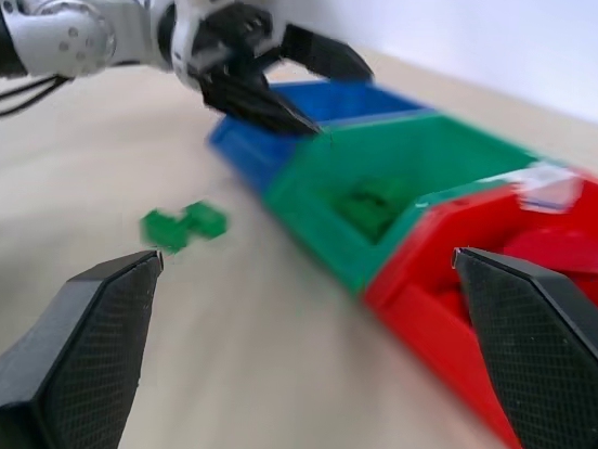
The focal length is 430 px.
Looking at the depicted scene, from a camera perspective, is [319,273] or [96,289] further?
[319,273]

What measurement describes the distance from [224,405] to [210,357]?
0.031m

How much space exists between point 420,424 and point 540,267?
14.9 cm

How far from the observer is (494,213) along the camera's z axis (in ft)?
0.840

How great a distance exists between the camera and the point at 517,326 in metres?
0.077

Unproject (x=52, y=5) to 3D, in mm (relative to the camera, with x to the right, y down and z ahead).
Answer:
(-157, -139, 268)

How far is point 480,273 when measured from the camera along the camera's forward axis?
0.093 metres

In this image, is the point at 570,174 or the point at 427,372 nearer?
the point at 427,372

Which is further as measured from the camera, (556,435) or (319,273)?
(319,273)

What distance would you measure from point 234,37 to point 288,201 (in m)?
0.113

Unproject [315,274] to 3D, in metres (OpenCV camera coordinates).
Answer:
(0.011, 0.034, 0.293)

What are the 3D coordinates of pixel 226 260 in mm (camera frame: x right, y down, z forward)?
(-51, 26, 302)

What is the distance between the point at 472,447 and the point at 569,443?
6.00 inches

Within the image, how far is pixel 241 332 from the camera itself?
246 mm

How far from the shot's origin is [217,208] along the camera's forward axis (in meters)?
0.357

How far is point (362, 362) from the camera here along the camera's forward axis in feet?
0.758

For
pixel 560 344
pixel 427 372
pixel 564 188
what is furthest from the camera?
pixel 564 188

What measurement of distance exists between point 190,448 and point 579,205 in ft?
0.911

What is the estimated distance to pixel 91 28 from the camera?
27.8cm

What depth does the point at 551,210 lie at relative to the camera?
28.7 centimetres

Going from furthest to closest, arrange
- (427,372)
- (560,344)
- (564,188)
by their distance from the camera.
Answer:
(564,188) > (427,372) > (560,344)

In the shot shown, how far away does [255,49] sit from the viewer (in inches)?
11.13
